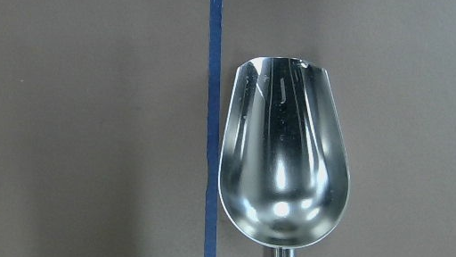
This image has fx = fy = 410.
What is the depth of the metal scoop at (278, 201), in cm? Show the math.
Actual span ≈ 9.6 cm
Edge pixels: (221, 201), (346, 201)
Span in the image = 346 - 221 = 125 px
Distance from the camera = focal length · actual span / span in the image = 410 · 9.6 / 125 = 31.5 cm
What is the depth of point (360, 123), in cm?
34.5
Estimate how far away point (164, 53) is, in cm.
33.9
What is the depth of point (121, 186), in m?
0.343
